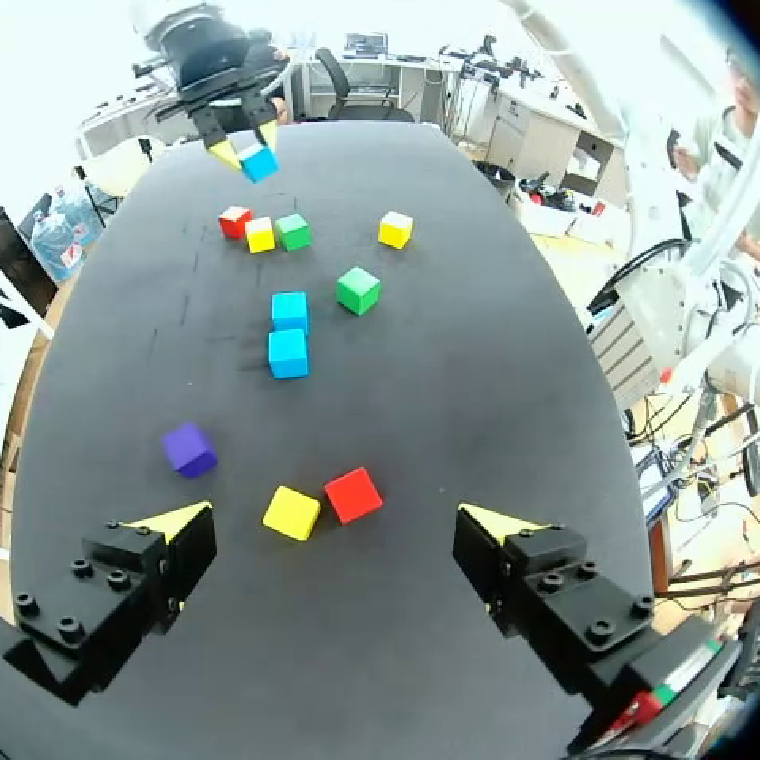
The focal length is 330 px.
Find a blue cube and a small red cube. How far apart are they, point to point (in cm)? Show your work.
Blue cube: at (288, 344), depth ~ 27.5 cm
Small red cube: at (355, 497), depth ~ 21.7 cm
Offset across the image ~ 12.2 cm
Depth offset = 27.5 - 21.7 = 5.8 cm
Straight-line distance = sqrt(offset across the image**2 + depth offset**2) = sqrt(12.2**2 + 5.8**2) = 13.5 cm
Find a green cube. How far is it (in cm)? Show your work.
Location: (358, 288)
Edges: (343, 305), (372, 276)
Size in the image = sqrt((372 - 343)**2 + (305 - 276)**2) = 41 px
True size ~ 4.0 cm
Depth = focal length * true size / size in the image = 330 * 4.0 / 41 = 32.2 cm
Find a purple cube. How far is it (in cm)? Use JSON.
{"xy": [189, 452], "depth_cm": 23.3}
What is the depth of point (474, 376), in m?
0.290
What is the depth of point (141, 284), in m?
0.360
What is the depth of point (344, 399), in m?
0.283
